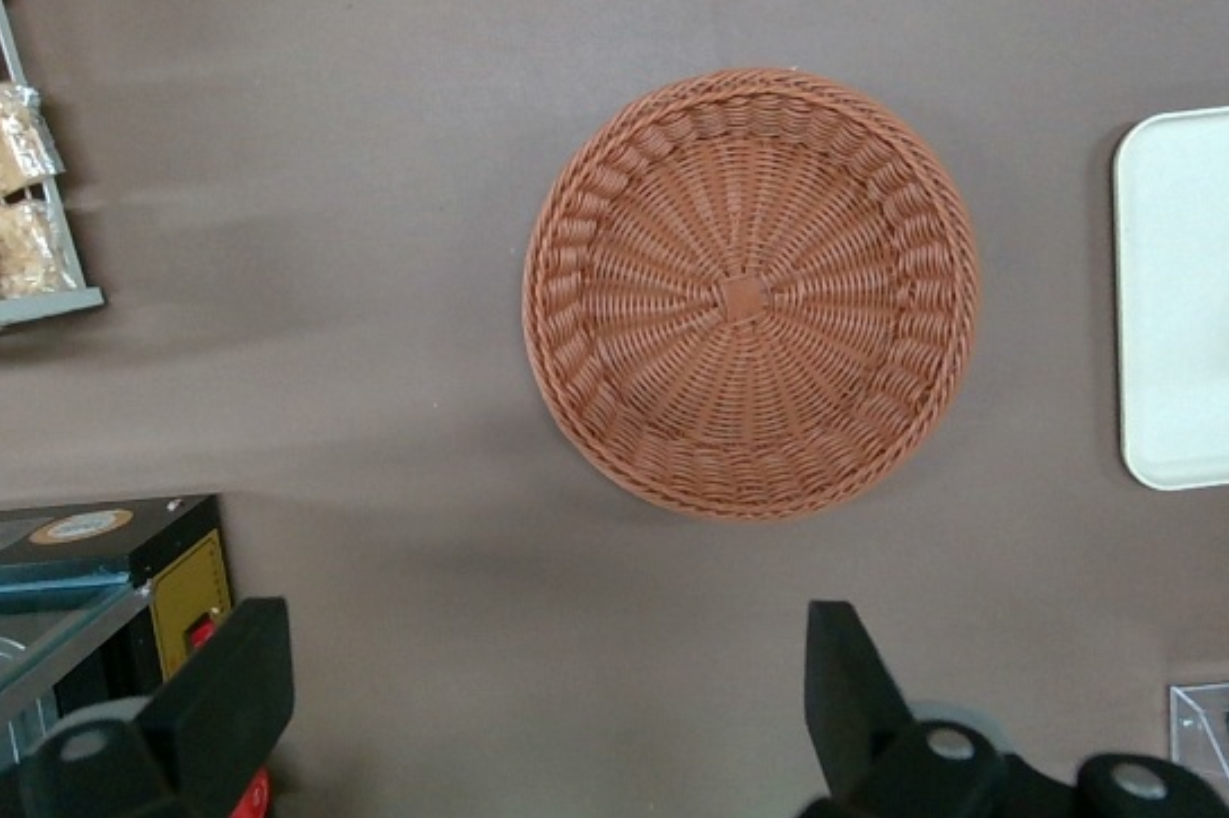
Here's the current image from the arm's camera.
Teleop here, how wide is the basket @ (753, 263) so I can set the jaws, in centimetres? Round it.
29cm
